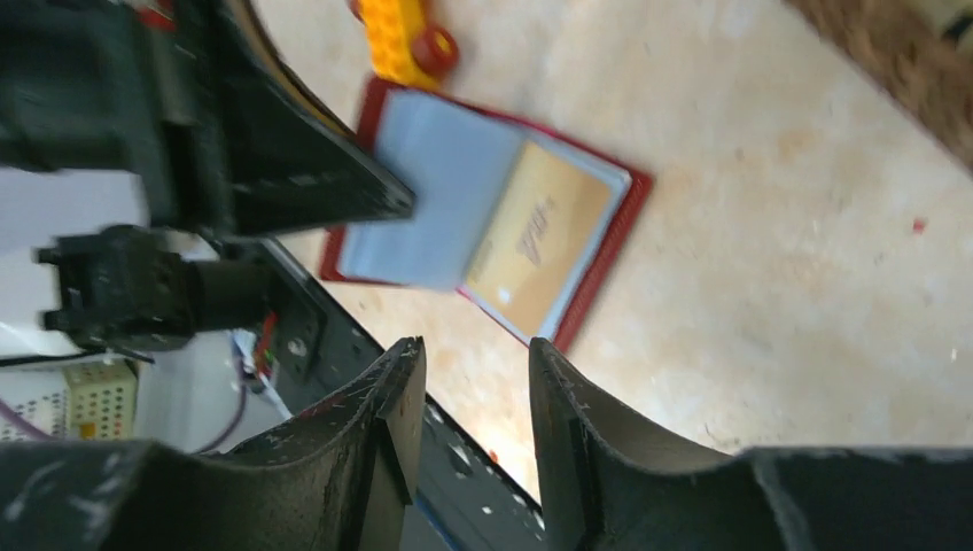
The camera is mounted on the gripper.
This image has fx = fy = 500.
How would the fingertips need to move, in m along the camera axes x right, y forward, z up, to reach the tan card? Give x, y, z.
0.037, 0.090, 0.058
